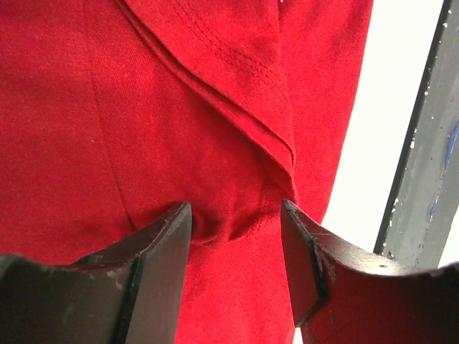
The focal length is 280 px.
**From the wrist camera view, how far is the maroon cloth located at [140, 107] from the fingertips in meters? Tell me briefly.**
Looks like 0.069 meters.

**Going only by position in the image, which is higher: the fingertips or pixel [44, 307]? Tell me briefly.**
The fingertips are higher in the image.

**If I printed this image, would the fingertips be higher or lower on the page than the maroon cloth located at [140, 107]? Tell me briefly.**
The fingertips are lower in the image.

